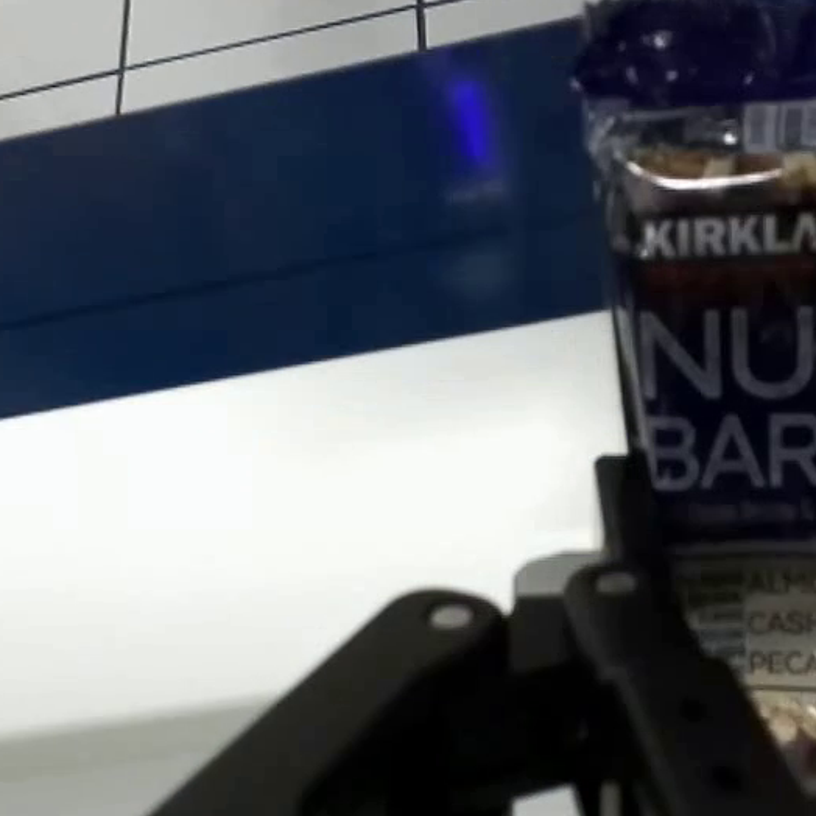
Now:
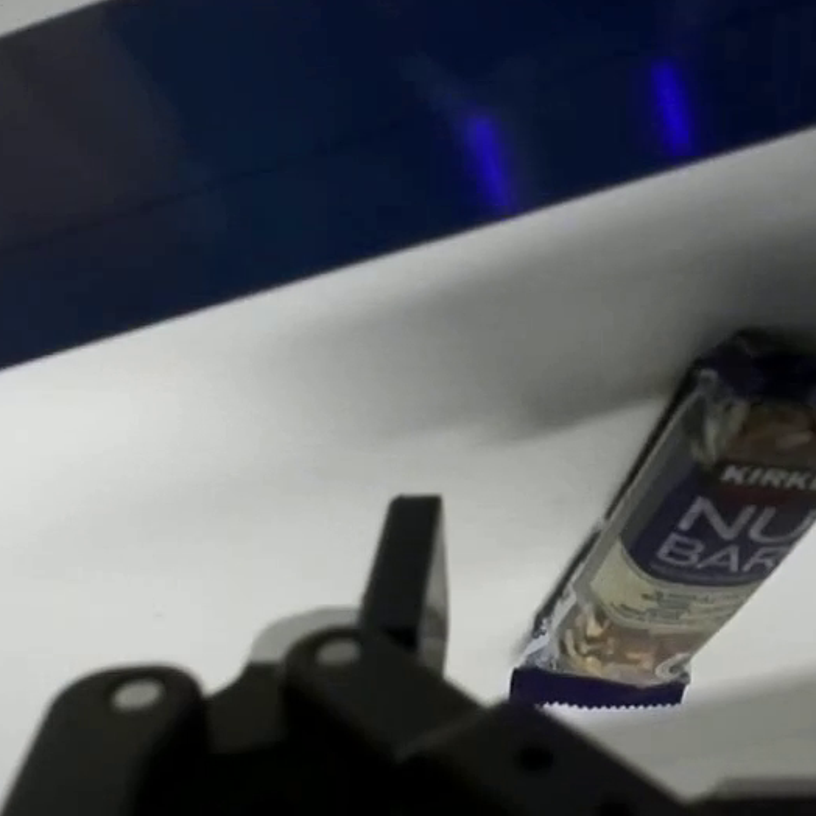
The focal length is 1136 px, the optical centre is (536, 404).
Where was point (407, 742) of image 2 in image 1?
on the gripper
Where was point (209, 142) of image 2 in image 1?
[294, 234]
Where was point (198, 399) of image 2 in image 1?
[271, 422]
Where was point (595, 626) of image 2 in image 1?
hidden
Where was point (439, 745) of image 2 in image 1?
on the gripper
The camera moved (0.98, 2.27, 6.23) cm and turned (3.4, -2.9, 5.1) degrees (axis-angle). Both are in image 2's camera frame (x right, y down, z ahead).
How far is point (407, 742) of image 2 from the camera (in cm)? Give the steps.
Match in image 1: it moves with the camera, so can't triangulate
Estimated depth ≈ 9.7 cm
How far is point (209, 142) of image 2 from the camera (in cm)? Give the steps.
Match in image 1: (294, 234)
Lens distortion: small
Without the rotation = (294, 234) rotated by (-3.4, 2.9, -5.1) degrees = (344, 323)
Parallax in y = 323 - 142 = 181 px
Pixels from centre = 323 - 404 = -81 px
Depth = (focal length * move down - pixels from centre * move ahead) / parallax = (1136 * 2.27 - (-81) * 6.23) / 181 = (2578.72 - (-504.63)) / 181 = 3083.35 / 181 = 17.0 cm
